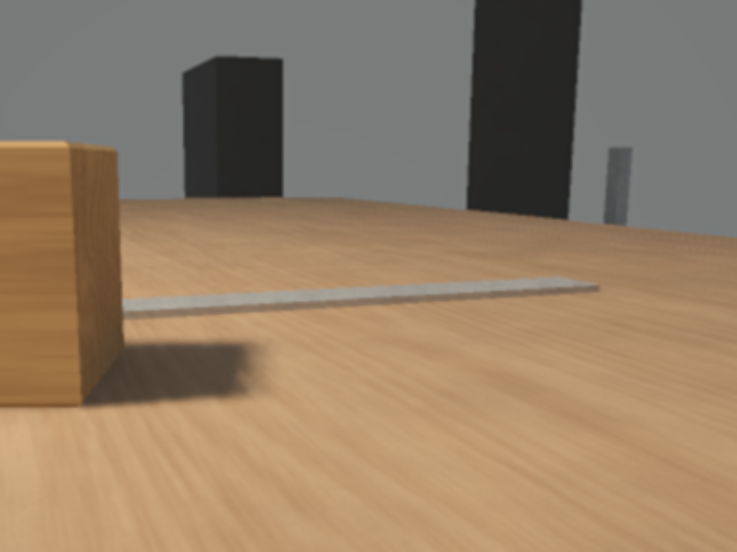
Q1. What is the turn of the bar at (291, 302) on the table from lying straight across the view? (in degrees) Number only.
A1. 25

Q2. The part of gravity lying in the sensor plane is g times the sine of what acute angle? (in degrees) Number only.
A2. 83

